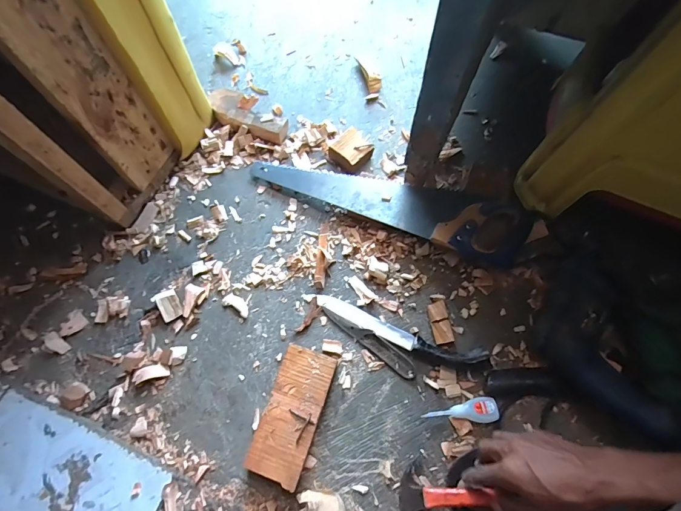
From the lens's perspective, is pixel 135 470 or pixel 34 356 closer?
pixel 135 470

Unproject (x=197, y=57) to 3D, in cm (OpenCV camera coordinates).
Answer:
(-31.1, -43.2, 79.3)

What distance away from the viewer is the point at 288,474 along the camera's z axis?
0.49m

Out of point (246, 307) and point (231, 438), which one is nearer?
point (231, 438)

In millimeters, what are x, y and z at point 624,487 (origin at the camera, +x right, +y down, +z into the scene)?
(265, 217, 339)

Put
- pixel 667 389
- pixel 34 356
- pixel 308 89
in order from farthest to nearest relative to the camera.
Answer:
1. pixel 308 89
2. pixel 34 356
3. pixel 667 389

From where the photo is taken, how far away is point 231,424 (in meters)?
0.54

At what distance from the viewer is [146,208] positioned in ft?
2.15

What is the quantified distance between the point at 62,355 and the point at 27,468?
0.15m

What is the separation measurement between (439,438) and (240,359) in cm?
31.9

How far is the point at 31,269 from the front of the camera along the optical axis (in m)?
0.62

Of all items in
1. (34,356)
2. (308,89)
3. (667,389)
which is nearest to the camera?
(667,389)

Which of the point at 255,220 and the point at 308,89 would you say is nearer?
the point at 255,220

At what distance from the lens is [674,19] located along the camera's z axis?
0.38 m

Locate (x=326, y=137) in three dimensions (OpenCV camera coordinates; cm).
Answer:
(-2.7, -23.1, 70.8)

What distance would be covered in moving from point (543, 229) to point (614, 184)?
0.397 feet

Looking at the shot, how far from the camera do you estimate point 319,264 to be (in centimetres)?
61.1

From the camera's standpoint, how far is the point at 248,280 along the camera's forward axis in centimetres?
61.3

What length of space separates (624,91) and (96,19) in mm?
658

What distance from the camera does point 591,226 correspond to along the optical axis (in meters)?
0.57

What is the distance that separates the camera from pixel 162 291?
1.979 ft

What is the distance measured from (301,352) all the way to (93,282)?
1.242ft

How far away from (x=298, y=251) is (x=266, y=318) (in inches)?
4.94
